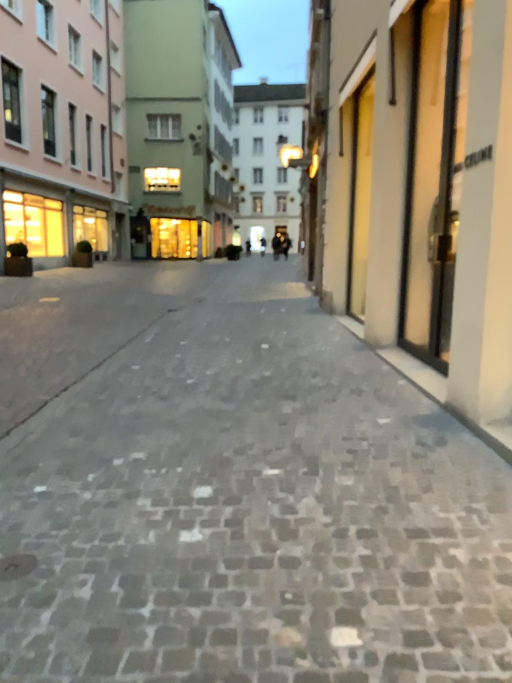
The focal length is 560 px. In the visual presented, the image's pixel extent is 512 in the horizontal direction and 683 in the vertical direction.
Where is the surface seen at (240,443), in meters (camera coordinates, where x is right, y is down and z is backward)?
(-0.09, 0.68, -3.48)

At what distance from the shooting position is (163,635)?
1.75 meters

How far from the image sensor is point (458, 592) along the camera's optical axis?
1953mm

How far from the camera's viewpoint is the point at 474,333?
3529 millimetres

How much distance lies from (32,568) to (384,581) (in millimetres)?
1323

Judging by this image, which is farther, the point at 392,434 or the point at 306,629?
the point at 392,434

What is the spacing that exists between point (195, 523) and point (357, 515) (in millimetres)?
729

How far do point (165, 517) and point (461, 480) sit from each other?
59.7 inches

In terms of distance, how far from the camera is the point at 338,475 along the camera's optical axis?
2.95 meters

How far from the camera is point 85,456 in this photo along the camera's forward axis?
3.29 meters

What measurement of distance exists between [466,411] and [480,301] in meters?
0.71

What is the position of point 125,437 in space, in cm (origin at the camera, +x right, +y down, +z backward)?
(-84, 67, -360)

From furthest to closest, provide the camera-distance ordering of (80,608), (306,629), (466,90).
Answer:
1. (466,90)
2. (80,608)
3. (306,629)

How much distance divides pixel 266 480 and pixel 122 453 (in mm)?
938

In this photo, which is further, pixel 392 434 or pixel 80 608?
pixel 392 434

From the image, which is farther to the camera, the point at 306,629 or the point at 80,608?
the point at 80,608

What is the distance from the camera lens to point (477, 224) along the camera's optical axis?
351cm

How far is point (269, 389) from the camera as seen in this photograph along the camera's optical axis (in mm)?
4695

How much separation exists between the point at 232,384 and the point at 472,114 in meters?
2.77

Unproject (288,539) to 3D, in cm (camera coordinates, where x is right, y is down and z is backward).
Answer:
(14, 85, -231)

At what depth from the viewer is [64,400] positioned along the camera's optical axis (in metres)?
4.46

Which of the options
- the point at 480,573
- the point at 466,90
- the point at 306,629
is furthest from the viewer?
the point at 466,90

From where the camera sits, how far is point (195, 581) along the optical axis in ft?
6.64
